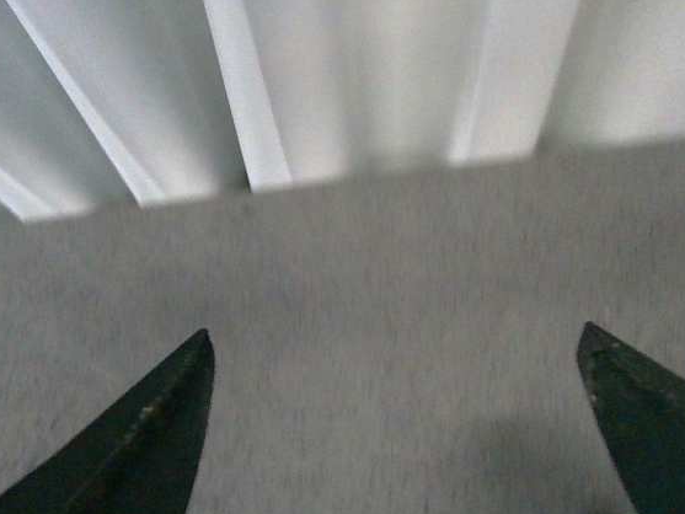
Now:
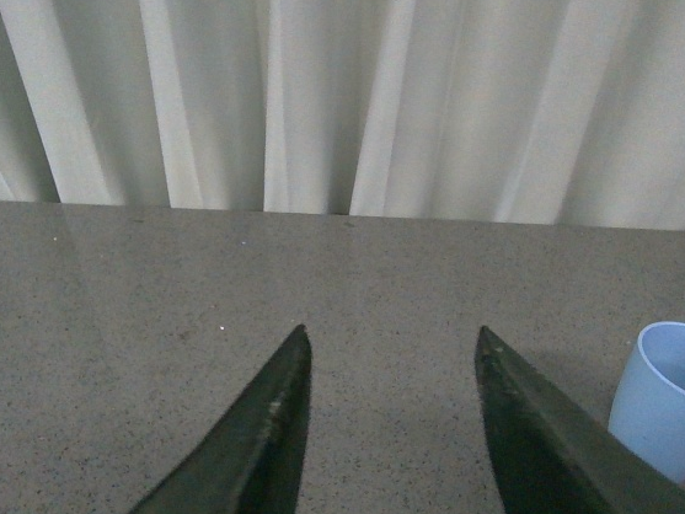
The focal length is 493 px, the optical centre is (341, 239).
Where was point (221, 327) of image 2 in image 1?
hidden
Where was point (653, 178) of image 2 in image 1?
[682, 78]
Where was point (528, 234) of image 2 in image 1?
[495, 181]
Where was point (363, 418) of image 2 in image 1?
out of view
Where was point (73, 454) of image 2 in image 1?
out of view
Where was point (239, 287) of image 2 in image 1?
[98, 356]
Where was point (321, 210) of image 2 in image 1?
[210, 186]
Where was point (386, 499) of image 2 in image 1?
out of view
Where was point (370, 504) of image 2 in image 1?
out of view
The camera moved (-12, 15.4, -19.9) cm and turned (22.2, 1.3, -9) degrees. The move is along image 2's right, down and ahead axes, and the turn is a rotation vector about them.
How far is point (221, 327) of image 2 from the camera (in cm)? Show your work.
In image 1: hidden, so can't triangulate
Depth ≈ 47.8 cm
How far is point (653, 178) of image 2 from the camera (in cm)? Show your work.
In image 1: (682, 78)
Lens distortion: small
Corrected for the turn = (682, 78) rotated by (-22.2, -1.3, 9) degrees = (662, 326)
Disparity in y = 326 − 178 = 148 px
Pixels from centre = 326 − 239 = 87 px
Depth = (focal length × move down − pixels from centre × move ahead) / disparity = (493 × 15.4 − 87 × (-19.9)) / 148 = (7592.2 − (-1731.3)) / 148 = 9323.5 / 148 = 63.0 cm
